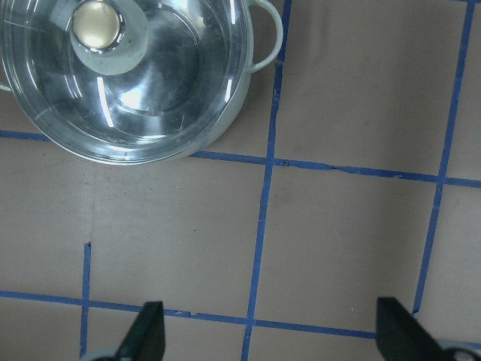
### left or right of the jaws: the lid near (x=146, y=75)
left

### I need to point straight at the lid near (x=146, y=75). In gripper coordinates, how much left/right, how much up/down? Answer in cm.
13.1cm left, then 15.6cm up

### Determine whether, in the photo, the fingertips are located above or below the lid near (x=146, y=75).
below

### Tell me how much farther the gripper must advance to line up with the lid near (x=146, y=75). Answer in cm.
28.8cm

